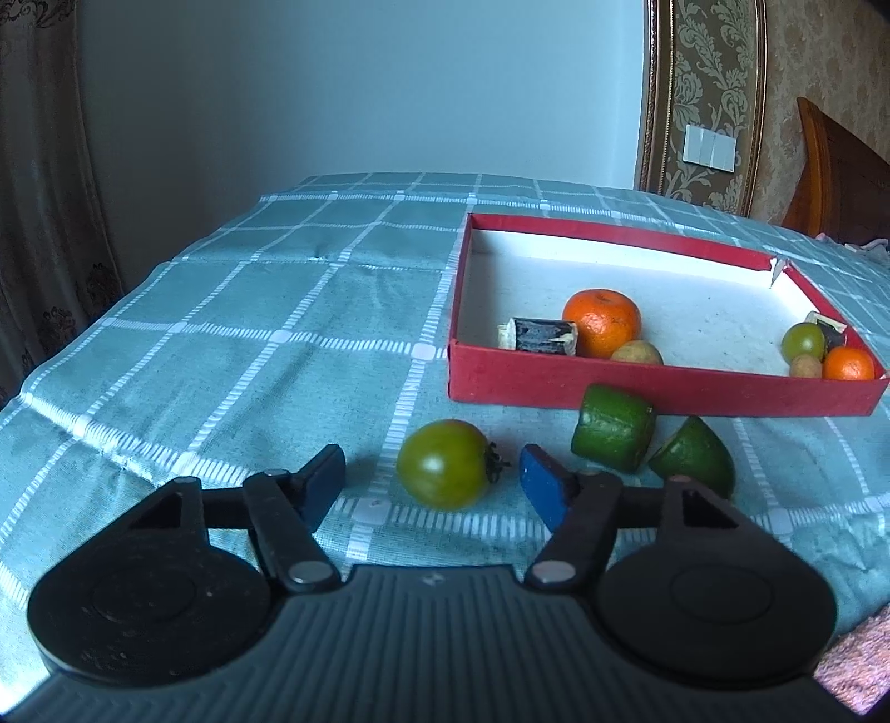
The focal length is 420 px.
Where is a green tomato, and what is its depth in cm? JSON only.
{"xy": [446, 465], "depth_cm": 13.5}
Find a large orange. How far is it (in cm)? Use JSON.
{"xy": [607, 317], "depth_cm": 19.9}
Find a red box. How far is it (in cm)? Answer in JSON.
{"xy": [715, 312], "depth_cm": 26.7}
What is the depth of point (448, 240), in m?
0.37
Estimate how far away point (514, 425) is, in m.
0.18
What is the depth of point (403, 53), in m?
0.65
